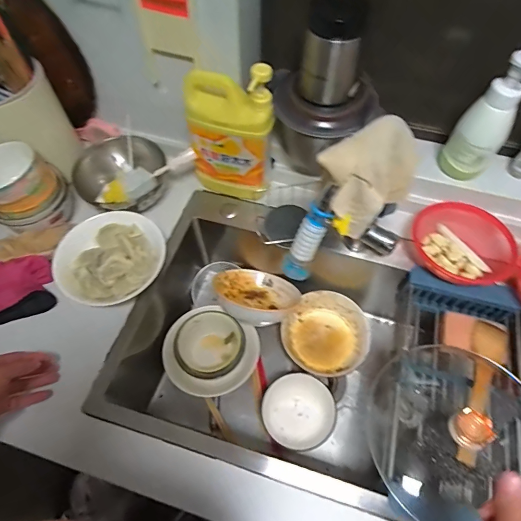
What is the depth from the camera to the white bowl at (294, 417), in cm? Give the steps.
Edges: (298, 372), (298, 452)
Actual size parallel to the image plane ≈ 14.4 cm
Size in pixels = 452 - 372 = 80 px
Focal length ≈ 380 px
Depth = focal length × actual size / size in pixels = 380 × 14.4 / 80 = 68.4 cm
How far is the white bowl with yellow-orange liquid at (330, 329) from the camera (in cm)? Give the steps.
Edges: (280, 334), (371, 334)
Actual size parallel to the image plane ≈ 18.6 cm
Size in pixels = 371 - 280 = 91 px
Depth = focal length × actual size / size in pixels = 380 × 18.6 / 91 = 77.7 cm
